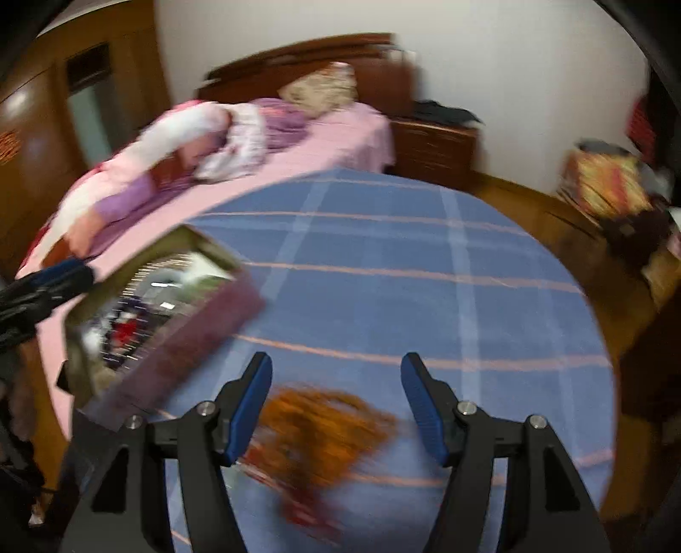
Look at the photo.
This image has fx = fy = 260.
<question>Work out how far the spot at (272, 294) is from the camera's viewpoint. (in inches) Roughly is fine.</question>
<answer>Approximately 10 inches</answer>
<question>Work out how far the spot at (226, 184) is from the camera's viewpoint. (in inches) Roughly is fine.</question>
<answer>Approximately 32 inches</answer>
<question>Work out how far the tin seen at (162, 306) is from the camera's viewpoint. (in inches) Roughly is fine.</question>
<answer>Approximately 8 inches</answer>
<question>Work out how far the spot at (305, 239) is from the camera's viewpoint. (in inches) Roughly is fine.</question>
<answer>Approximately 11 inches</answer>
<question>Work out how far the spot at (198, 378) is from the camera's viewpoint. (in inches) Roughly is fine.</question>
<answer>Approximately 7 inches</answer>
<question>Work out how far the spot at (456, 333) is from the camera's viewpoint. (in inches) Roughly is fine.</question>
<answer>Approximately 8 inches</answer>
